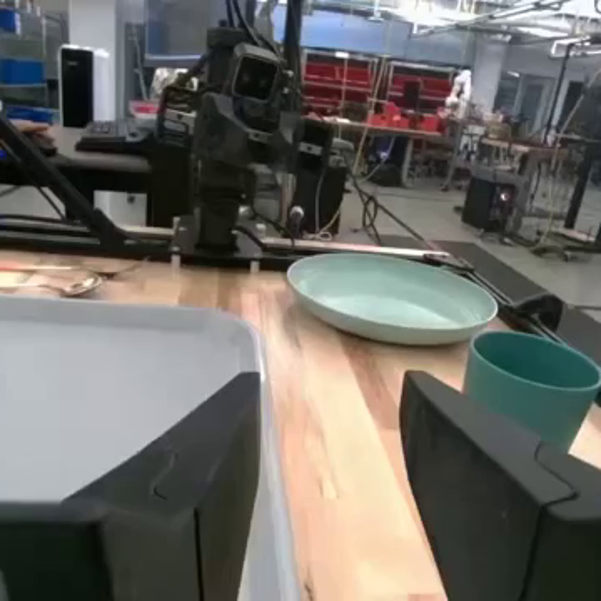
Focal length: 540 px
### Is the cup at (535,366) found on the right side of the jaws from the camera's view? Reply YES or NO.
YES

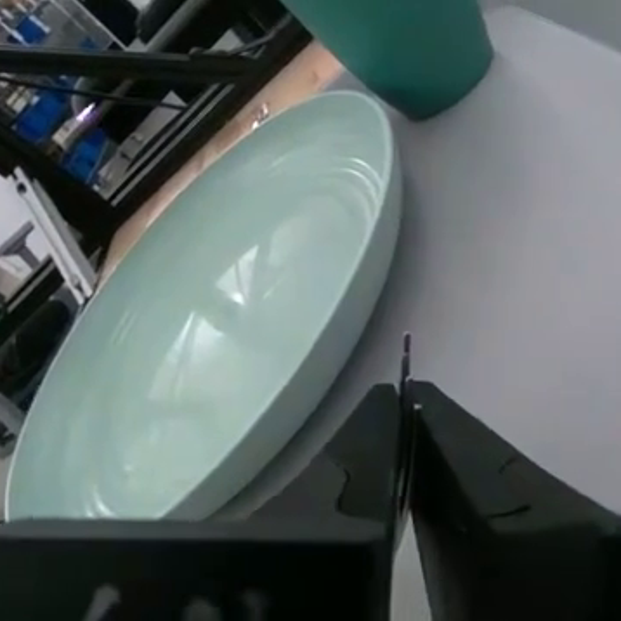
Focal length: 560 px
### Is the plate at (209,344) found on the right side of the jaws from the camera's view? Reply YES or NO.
NO

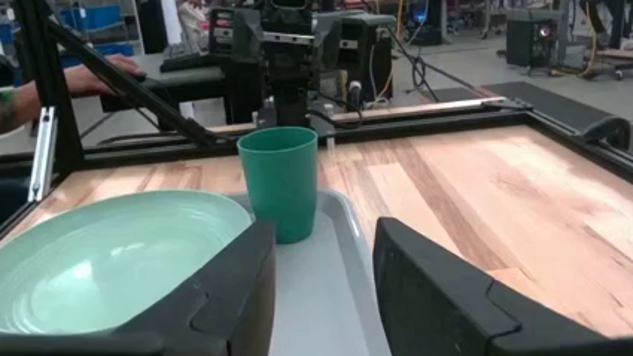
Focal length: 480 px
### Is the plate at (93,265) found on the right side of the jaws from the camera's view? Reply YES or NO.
NO

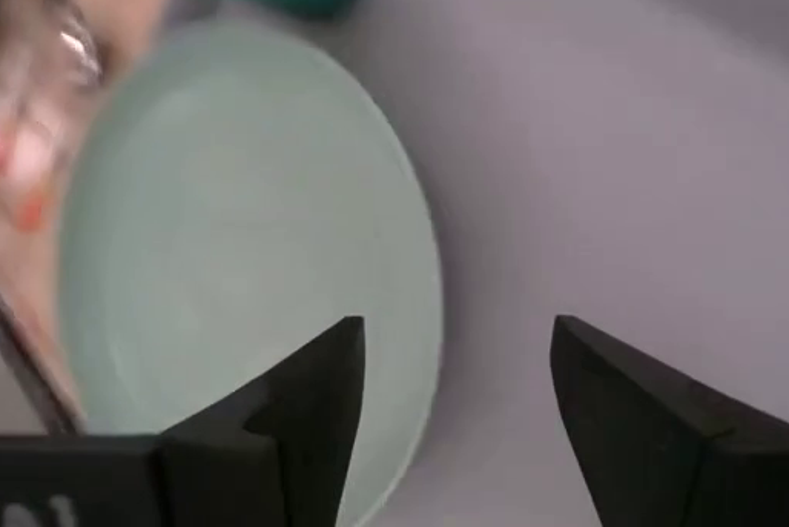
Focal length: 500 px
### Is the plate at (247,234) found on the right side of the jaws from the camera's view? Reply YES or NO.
NO

